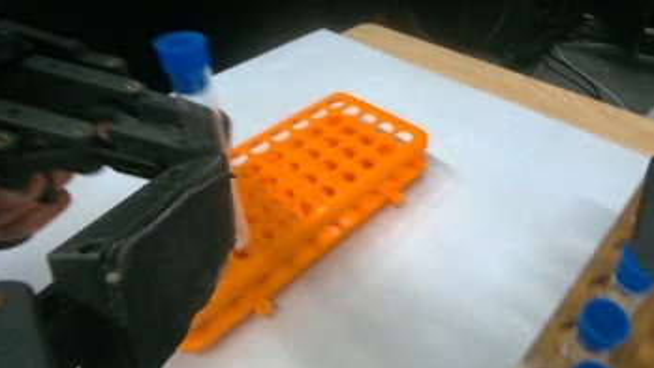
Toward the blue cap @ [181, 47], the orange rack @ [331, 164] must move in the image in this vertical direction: up.
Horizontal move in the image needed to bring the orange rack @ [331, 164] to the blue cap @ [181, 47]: left.
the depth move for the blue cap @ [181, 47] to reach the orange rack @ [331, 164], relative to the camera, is farther
